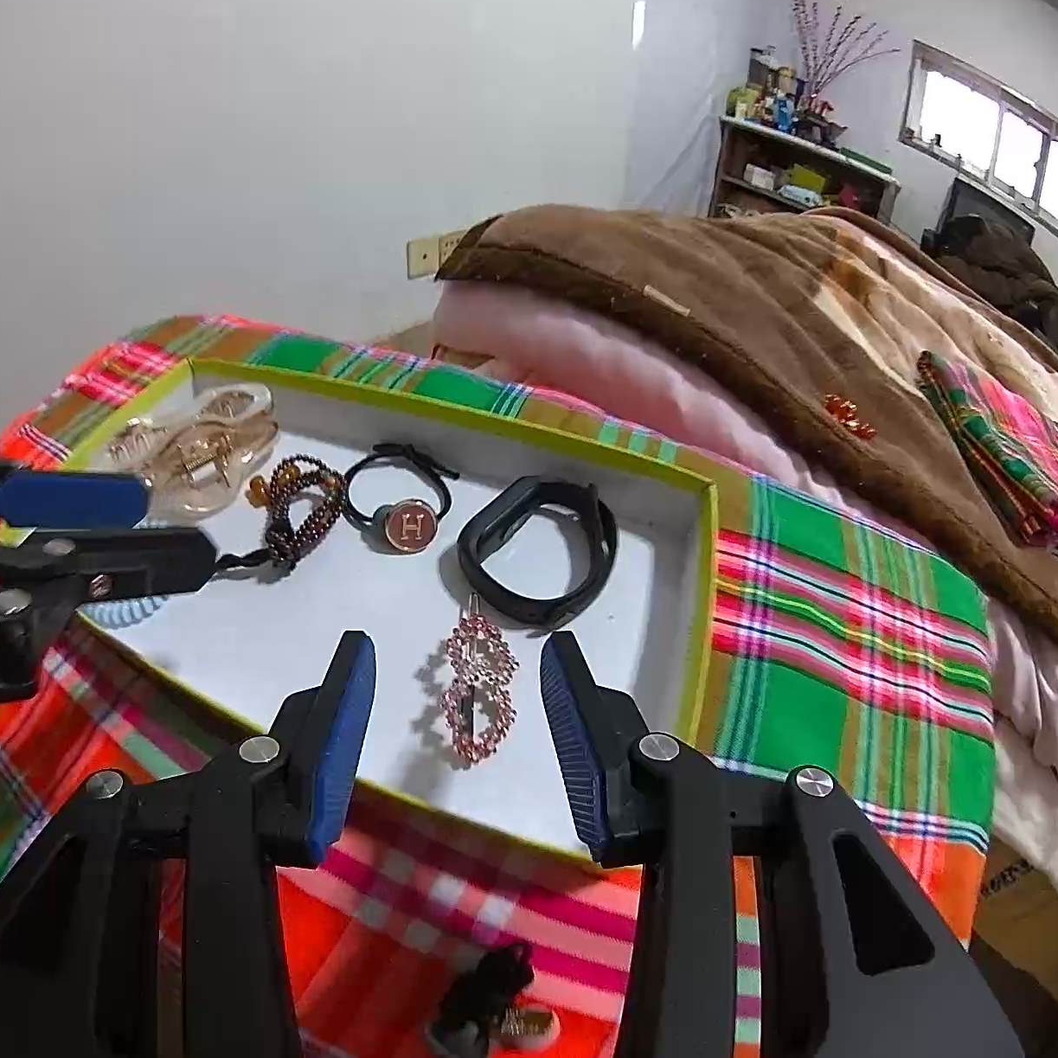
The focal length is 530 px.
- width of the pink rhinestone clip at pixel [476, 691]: 2 cm
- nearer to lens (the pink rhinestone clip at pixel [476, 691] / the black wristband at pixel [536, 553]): The pink rhinestone clip
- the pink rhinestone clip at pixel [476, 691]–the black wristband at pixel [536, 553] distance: 7 cm
